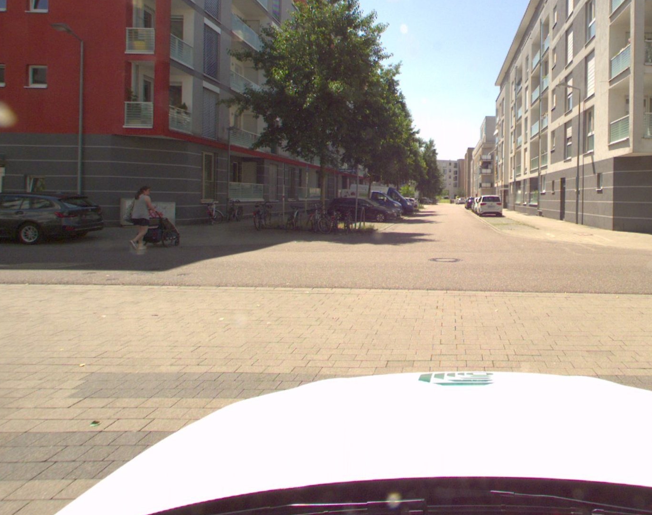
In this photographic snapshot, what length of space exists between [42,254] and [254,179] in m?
17.3

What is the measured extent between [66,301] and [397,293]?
4469 millimetres

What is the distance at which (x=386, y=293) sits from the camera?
7071 millimetres

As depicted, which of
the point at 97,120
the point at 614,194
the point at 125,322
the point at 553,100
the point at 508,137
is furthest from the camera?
the point at 508,137

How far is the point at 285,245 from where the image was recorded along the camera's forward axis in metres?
15.1

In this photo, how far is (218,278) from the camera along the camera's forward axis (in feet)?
28.9

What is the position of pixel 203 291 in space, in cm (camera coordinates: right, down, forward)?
(-169, 46, 776)

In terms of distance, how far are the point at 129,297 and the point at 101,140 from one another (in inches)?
568

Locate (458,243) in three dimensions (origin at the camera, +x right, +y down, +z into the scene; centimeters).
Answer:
(420, -37, 1398)

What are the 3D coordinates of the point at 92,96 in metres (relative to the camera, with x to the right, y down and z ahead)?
(-8.50, -6.20, 19.92)

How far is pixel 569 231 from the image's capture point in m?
17.0

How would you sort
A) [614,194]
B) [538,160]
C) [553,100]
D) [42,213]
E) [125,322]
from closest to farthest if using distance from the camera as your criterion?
[125,322], [42,213], [614,194], [553,100], [538,160]

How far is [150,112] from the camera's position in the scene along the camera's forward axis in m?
21.6

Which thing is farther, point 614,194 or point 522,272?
point 614,194

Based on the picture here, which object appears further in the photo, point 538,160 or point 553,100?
point 538,160

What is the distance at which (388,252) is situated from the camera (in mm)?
11990

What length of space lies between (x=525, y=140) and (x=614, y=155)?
23.7 m

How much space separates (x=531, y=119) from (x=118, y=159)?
99.1 feet

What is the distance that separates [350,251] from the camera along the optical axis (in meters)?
12.5

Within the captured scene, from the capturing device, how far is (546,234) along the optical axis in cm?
1623

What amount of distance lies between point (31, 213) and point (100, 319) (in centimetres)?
1072

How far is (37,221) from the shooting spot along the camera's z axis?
1554 centimetres

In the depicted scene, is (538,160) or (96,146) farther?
(538,160)
